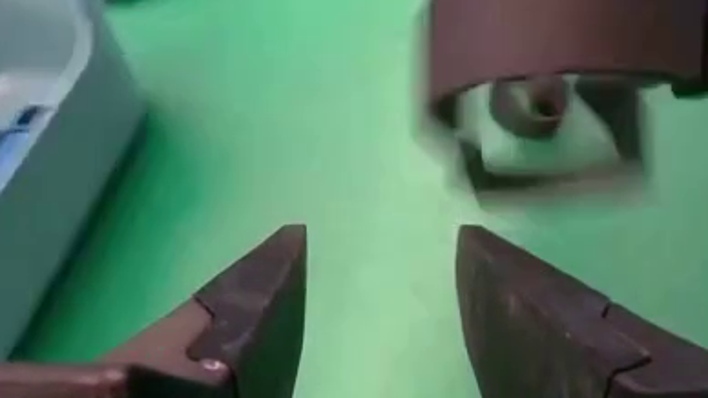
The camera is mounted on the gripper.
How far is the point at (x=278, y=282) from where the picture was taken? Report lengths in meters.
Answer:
Depth: 0.080 m.
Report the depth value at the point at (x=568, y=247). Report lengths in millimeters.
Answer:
About 261 mm.
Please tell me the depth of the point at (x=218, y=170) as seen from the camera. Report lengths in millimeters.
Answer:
322 mm or so.
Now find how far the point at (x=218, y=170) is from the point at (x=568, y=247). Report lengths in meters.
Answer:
~0.181 m
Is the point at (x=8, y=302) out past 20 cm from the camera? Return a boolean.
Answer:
true
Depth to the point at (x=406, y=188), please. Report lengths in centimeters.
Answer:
29.3 cm or so.
